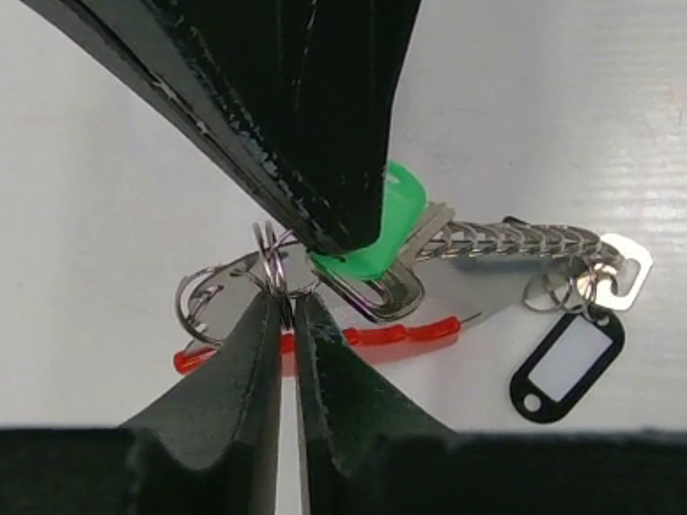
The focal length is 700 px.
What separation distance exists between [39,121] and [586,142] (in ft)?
0.918

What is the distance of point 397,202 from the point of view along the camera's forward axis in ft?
0.460

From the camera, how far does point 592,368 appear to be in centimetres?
24.9

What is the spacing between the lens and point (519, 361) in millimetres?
259

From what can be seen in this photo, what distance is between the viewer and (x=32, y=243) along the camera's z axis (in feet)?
1.186

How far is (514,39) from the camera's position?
0.883ft

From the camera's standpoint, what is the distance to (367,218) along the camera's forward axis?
12.6 cm

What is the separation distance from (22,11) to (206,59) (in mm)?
355

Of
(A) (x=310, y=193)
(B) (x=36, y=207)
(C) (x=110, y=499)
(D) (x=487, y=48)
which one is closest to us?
(C) (x=110, y=499)

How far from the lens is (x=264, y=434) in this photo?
0.077 m

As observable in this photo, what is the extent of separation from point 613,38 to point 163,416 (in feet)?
0.764

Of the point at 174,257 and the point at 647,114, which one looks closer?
the point at 647,114

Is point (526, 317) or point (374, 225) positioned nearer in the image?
point (374, 225)

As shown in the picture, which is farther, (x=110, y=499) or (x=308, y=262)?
(x=308, y=262)

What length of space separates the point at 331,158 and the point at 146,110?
0.249 m

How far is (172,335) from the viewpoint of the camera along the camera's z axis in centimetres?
31.9

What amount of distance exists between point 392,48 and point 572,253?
0.495ft

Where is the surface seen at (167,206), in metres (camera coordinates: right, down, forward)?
(-0.085, -0.025, 0.328)

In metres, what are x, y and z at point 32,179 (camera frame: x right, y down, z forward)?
(-0.169, -0.042, 0.366)

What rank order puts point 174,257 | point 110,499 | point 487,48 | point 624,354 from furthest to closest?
point 174,257
point 487,48
point 624,354
point 110,499

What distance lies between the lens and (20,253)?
1.195 feet

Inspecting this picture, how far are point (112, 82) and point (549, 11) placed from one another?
21.5 cm

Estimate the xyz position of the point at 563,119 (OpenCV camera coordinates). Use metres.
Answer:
(0.081, -0.051, 0.260)
